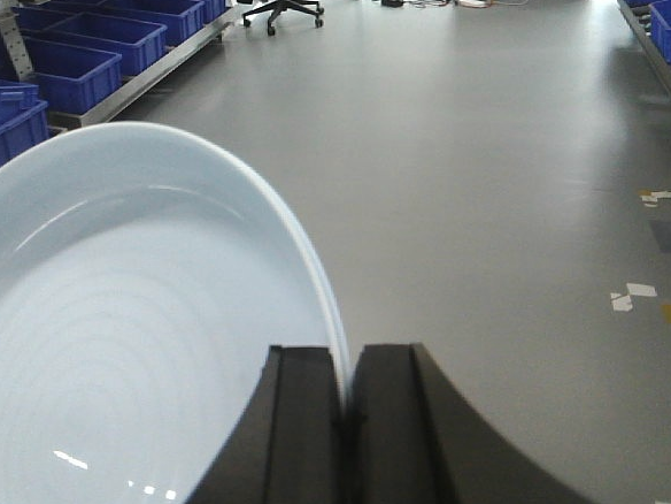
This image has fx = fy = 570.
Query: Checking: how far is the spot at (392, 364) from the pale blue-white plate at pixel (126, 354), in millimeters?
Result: 99
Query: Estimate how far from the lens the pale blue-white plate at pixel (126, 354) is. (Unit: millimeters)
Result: 172
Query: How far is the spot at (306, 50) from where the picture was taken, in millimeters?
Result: 3640
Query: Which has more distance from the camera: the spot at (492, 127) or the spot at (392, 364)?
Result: spot at (492, 127)
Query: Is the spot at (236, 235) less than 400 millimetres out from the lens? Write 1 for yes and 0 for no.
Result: 1
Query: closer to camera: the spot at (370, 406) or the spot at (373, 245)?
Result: spot at (370, 406)
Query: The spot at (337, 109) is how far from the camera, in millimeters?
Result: 2779
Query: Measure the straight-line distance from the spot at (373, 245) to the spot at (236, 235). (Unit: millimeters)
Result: 1662
